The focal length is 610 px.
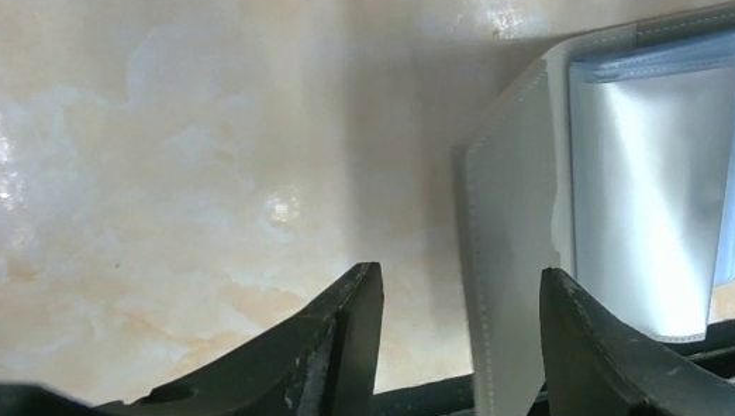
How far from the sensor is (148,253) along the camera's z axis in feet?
0.606

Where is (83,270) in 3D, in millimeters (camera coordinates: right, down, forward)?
(-79, 17, 184)

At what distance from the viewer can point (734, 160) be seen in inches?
7.14

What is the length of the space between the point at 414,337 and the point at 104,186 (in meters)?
0.109

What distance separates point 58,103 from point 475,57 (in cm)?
10.9

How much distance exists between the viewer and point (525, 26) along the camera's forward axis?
0.566 ft

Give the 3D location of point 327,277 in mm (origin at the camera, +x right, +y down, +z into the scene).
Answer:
(-12, 22, 199)

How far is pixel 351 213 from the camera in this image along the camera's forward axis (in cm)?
19.0

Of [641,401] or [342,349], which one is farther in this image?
[342,349]

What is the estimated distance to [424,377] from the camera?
225mm

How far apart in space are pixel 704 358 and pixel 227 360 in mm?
244

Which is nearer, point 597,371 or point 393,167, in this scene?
point 597,371

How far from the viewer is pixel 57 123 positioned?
0.165 m

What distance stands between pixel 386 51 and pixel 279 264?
0.238 feet

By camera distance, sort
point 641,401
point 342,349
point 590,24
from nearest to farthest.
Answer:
point 641,401, point 342,349, point 590,24

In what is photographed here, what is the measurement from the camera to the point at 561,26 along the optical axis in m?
0.174

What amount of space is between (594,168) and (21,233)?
0.534 ft

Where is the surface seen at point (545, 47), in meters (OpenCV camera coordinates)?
(0.054, -0.048, 0.176)

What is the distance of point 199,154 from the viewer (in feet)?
0.572

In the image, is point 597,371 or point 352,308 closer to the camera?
point 597,371

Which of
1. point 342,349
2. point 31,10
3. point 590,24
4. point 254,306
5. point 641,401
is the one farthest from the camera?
point 254,306

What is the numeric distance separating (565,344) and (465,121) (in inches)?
3.68

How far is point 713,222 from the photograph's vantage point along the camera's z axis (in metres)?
0.184
